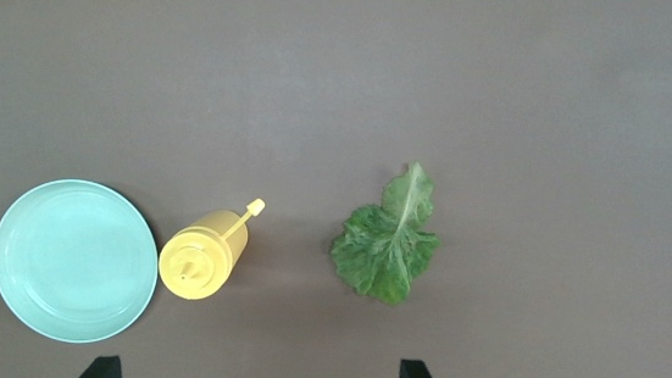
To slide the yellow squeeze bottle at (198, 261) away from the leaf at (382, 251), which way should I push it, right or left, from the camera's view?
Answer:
left
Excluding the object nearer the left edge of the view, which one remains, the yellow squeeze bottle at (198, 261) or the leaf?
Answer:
the leaf
